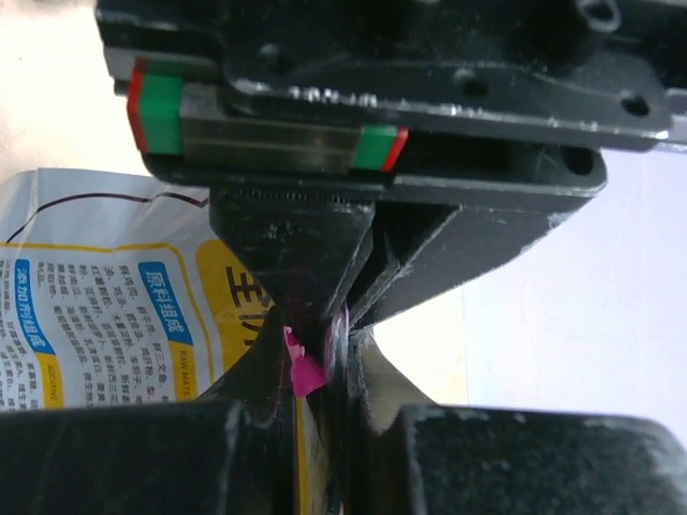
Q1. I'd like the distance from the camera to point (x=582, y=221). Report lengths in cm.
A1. 64.0 centimeters

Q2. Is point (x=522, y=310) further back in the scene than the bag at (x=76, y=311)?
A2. yes

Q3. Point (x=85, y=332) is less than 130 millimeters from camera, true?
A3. no

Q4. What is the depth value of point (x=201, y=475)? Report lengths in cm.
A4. 3.0 centimeters

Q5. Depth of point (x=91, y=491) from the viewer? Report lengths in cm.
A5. 2.9 centimeters

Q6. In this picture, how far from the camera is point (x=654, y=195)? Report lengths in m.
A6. 0.583 meters

